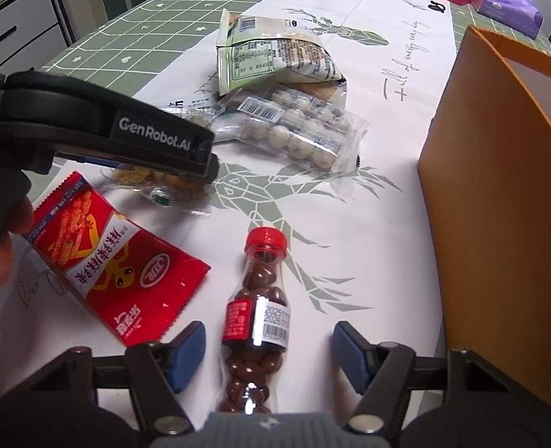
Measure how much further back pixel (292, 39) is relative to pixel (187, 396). Roughly 0.086 metres
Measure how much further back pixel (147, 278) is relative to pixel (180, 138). Roughly 0.058 metres
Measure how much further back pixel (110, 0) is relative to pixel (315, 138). Roughly 1.152 metres
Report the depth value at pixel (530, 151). Roughly 0.098 metres
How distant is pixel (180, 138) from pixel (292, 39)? Roughly 0.170 metres
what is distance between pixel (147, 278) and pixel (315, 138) Roughly 0.140 metres
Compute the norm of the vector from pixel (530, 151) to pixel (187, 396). Roughly 0.189 metres
